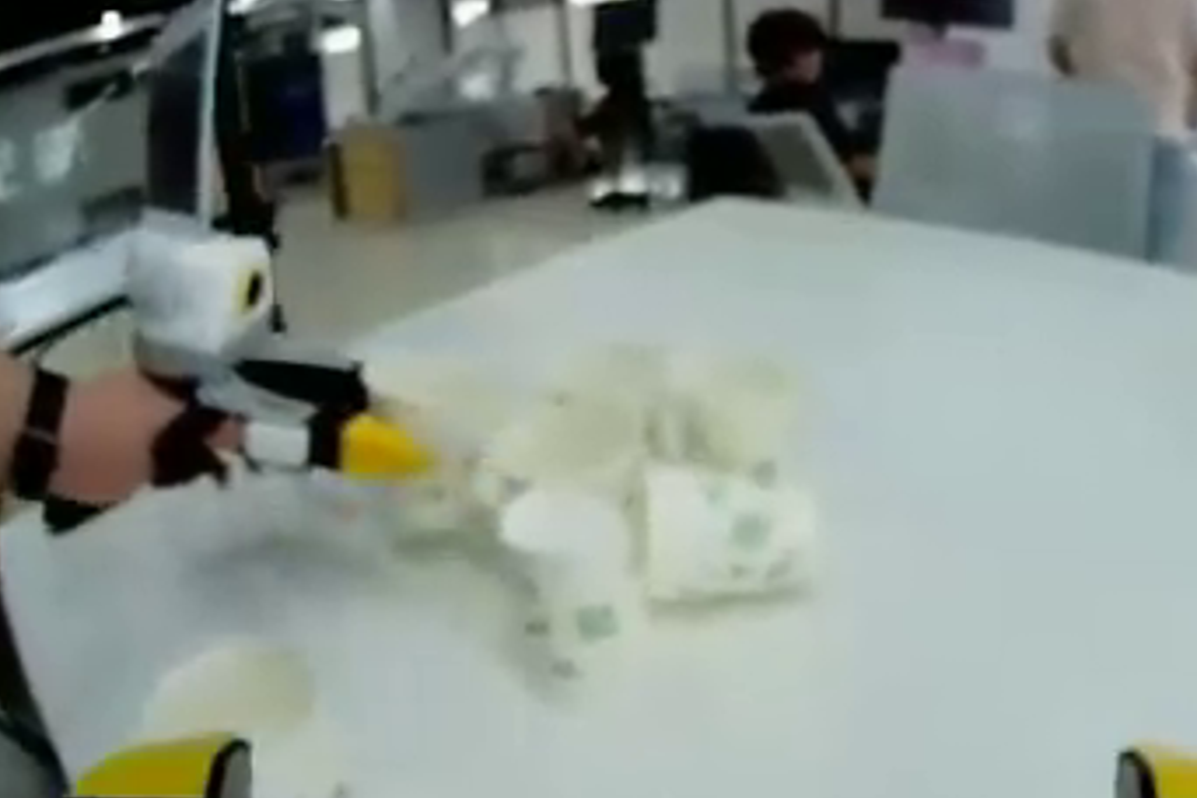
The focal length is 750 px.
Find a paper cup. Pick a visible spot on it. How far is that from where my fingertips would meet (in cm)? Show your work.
Where the fingertips would meet: pixel (736, 732), depth: about 12.8 cm
Paper cup: pixel (726, 537), depth: about 34.6 cm
Forward = object depth - fingertip depth = 34.6 - 12.8 = 21.8 cm
Right of the fingertips: about 1.3 cm
Down from the fingertips: about -0.5 cm
Distance = sqrt(forward^2 + right^2 + down^2) = sqrt(21.8^2 + 1.3^2 + (-0.5)^2) = 21.8 cm
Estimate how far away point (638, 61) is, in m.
4.771
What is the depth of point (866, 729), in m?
0.288
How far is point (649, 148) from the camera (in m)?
5.267
